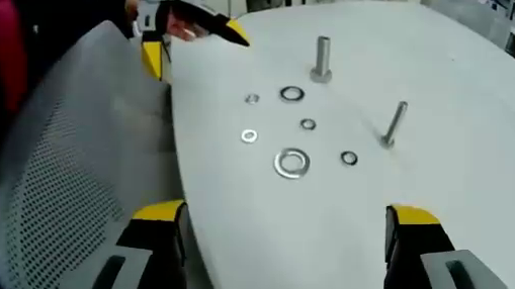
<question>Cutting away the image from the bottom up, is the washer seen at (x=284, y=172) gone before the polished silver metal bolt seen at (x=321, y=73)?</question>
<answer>yes</answer>
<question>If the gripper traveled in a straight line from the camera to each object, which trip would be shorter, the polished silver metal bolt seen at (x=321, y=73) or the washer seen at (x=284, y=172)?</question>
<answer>the washer</answer>
